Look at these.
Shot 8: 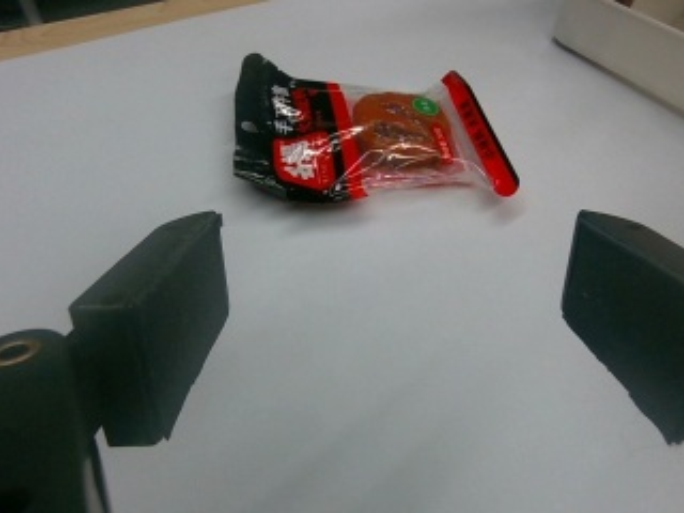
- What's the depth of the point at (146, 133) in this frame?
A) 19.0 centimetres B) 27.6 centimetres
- B)
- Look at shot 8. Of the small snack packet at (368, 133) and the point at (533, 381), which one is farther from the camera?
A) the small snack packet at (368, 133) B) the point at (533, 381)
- A)
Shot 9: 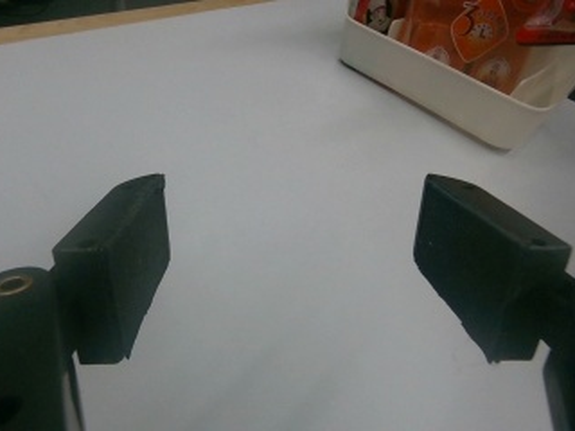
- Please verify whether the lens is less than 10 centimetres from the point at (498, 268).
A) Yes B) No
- A)
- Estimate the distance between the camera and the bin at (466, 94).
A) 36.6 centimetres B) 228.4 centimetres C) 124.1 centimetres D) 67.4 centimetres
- A)
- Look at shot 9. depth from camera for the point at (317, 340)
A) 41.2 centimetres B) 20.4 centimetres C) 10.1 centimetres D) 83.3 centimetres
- B)
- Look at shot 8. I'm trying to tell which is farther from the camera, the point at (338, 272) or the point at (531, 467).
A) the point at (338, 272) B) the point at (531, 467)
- A)
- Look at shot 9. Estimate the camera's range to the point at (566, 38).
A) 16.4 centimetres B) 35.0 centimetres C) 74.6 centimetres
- B)
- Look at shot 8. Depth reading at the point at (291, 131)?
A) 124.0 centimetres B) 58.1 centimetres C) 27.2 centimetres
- C)
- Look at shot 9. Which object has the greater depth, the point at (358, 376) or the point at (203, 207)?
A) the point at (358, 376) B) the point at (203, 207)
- B)
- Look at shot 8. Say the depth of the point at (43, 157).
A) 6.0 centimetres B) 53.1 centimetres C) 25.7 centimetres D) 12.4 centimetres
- C)
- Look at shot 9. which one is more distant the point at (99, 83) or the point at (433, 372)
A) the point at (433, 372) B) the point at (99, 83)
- B)
